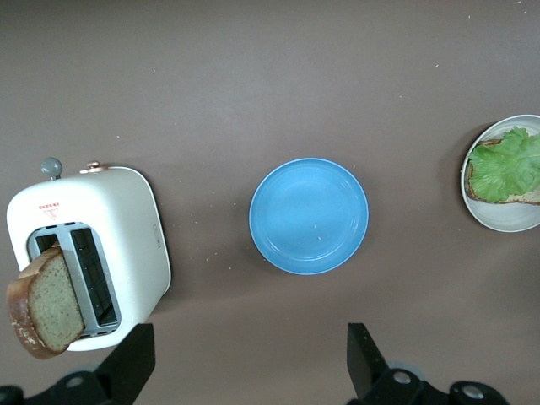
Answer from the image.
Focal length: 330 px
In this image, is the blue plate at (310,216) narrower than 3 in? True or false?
False
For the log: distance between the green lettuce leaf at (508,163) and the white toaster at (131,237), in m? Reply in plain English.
A string stretched from the green lettuce leaf at (508,163) to the white toaster at (131,237) would measure 0.587 m.
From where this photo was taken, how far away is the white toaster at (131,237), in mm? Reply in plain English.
Looking through the camera, the white toaster at (131,237) is about 421 mm away.
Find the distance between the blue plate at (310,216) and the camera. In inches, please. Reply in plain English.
The distance between the lens and the blue plate at (310,216) is 21.9 in.
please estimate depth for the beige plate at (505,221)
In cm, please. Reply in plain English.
The beige plate at (505,221) sits 56.8 cm from the camera.
